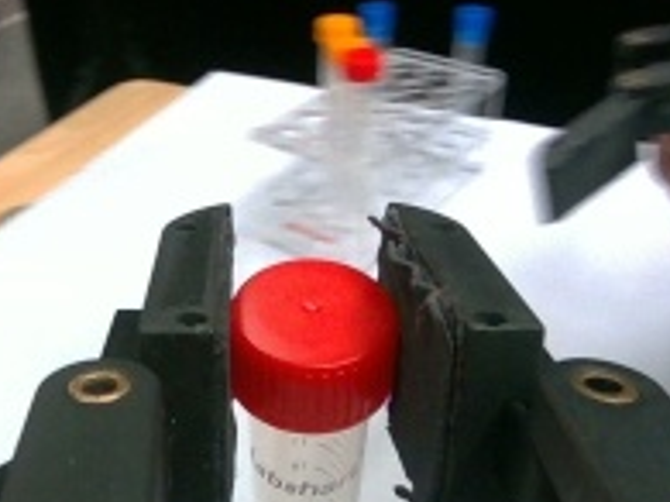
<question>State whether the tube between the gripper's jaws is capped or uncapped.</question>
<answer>capped</answer>
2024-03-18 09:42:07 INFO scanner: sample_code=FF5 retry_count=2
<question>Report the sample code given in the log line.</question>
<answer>The sample code is FF5.</answer>
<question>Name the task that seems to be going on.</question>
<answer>handling lab tubes with a gripper</answer>
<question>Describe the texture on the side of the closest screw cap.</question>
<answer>The side of the cap has fine vertical ridges.</answer>
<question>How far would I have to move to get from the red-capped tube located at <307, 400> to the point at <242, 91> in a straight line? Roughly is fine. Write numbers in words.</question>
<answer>Five hundred seventy-seven millimetres</answer>
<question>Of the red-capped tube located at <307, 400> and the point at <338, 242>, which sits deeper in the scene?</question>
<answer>The point at <338, 242></answer>
